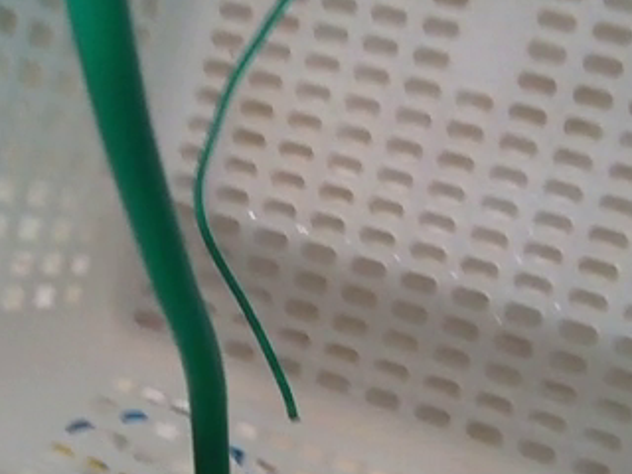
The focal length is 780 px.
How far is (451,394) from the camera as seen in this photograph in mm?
244

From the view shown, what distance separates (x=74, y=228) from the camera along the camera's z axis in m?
0.231

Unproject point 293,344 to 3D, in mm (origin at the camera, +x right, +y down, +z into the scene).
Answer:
(-8, 34, 248)

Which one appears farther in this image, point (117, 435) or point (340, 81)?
point (340, 81)

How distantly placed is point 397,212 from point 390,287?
0.023 m

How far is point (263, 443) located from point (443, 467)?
5.5 centimetres

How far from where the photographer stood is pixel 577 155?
9.34 inches

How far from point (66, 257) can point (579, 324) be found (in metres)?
0.154

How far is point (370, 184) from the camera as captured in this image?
0.799 ft

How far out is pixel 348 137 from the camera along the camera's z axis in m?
0.244

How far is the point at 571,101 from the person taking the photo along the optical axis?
236 mm

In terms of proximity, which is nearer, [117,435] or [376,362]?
[117,435]

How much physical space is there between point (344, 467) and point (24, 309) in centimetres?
10.8

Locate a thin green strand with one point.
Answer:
(226,101)

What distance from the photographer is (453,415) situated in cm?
24.4

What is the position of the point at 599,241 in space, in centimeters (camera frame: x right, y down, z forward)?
(8.1, 0.1, 23.7)

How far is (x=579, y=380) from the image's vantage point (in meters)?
0.239
